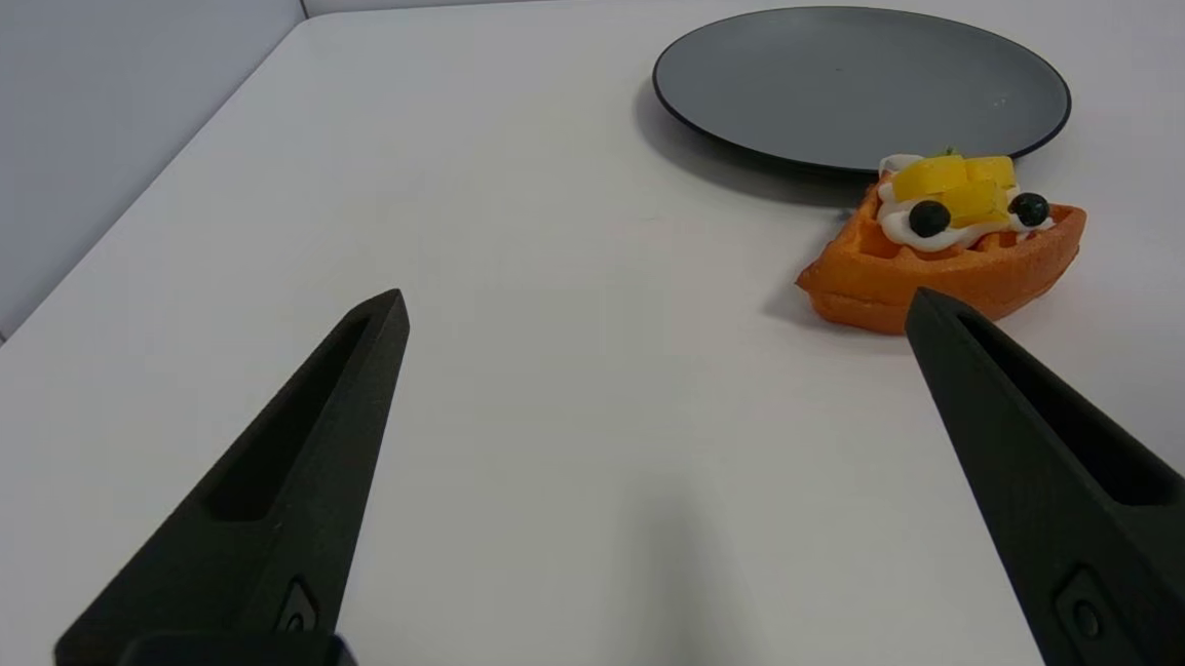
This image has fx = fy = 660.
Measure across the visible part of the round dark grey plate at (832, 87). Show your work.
True size ≈ 23.6 cm
Opposite edges: (653, 78), (1070, 101)
Size in pixels = sqrt((1070 - 653)^2 + (101 - 78)^2) = 418 px
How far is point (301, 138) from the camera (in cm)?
43.1
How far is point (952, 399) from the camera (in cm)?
11.1
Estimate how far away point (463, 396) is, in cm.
25.7
